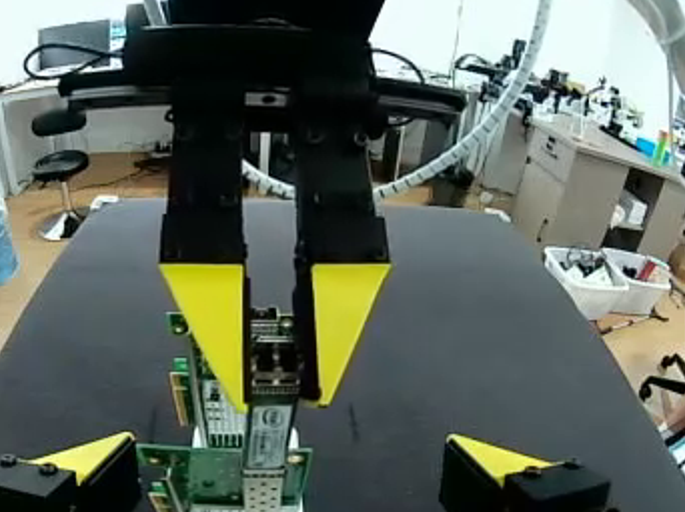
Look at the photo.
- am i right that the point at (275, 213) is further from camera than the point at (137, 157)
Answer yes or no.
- no
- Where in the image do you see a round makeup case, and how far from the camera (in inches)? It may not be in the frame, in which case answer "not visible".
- not visible
